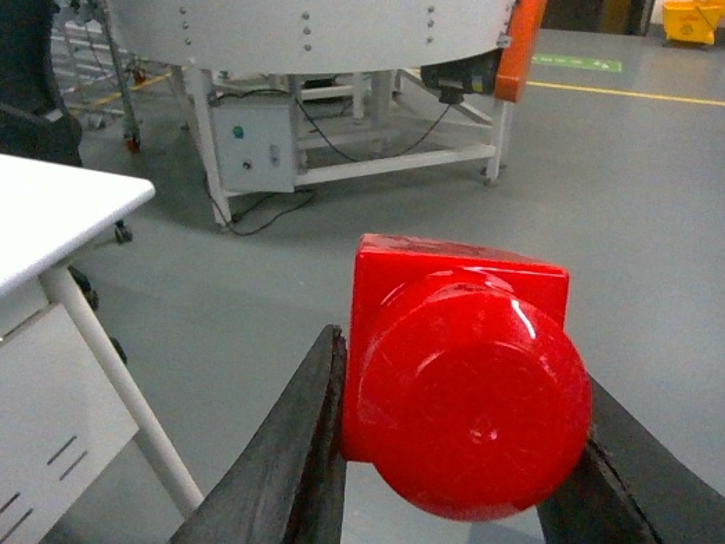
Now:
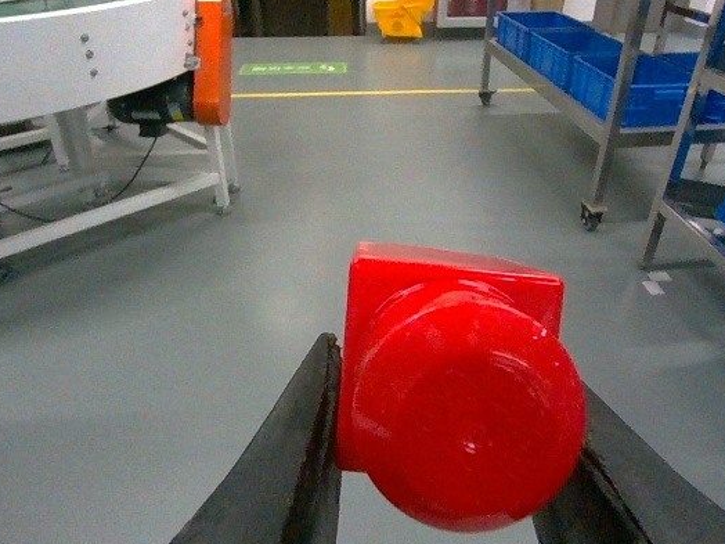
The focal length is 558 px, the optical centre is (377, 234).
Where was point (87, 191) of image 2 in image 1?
[378, 143]
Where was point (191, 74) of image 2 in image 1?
[500, 51]
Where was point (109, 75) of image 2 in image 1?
[439, 43]
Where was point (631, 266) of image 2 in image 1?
out of view
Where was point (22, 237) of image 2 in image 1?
[335, 169]
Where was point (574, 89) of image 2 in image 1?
out of view
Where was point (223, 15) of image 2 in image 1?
[540, 0]
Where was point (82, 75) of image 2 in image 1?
[419, 40]
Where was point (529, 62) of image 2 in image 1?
out of view
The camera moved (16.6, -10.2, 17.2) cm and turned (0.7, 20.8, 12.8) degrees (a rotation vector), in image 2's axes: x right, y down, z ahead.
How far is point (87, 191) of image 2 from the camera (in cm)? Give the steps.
Match in image 1: (378, 143)
Lens distortion: small
With the camera's turn undone = (378, 143) rotated by (-0.7, -20.8, -12.8) degrees = (146, 169)
Disparity in x = 146 - 87 = 59 px
Pixels from centre = 146 - 377 = -231 px
Depth = (focal length * move right - pixels from centre * move ahead) / disparity = (558 * 16.6 - (-231) * 17.2) / 59 = (9262.8 - (-3973.2)) / 59 = 13236 / 59 = 224.3 cm
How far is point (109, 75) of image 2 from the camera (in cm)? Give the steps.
Match in image 1: (439, 43)
Lens distortion: small
With the camera's turn undone = (439, 43) rotated by (-0.7, -20.8, -12.8) degrees = (189, 57)
Disparity in x = 189 - 109 = 80 px
Pixels from centre = 189 - 377 = -188 px
Depth = (focal length * move right - pixels from centre * move ahead) / disparity = (558 * 16.6 - (-188) * 17.2) / 80 = (9262.8 - (-3233.6)) / 80 = 12496.4 / 80 = 156.2 cm
